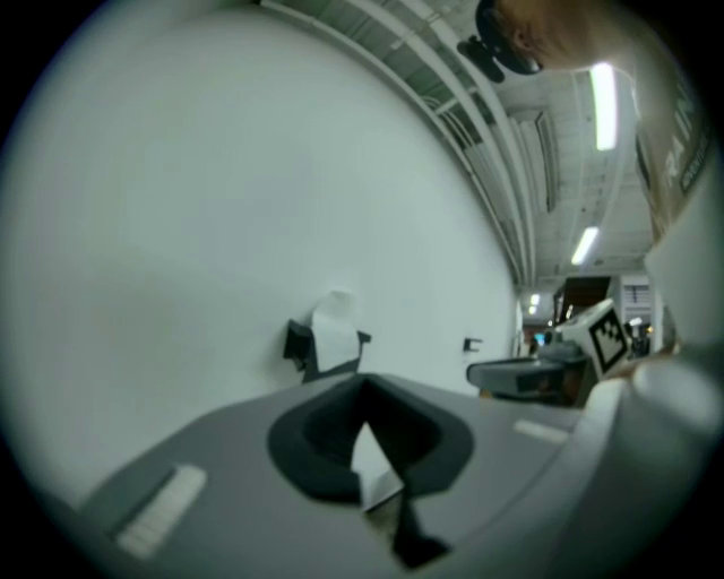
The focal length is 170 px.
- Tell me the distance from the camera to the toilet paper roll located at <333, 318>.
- It's about 36.5 cm away.
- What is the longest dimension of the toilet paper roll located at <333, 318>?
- It's 16.3 cm long.
